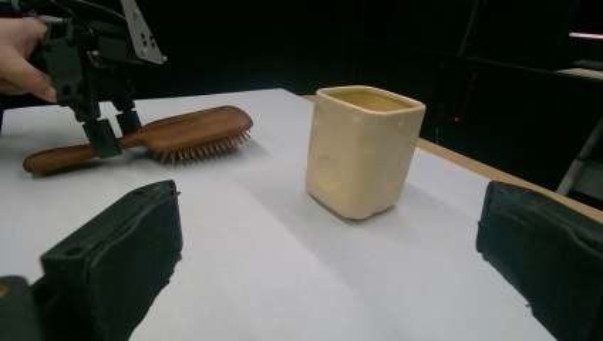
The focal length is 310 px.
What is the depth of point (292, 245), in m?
0.260
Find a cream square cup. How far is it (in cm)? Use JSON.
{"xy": [367, 120], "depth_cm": 24.3}
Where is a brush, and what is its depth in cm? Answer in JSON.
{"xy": [185, 138], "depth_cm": 35.1}
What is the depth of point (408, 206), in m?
0.332
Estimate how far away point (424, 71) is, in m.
1.479
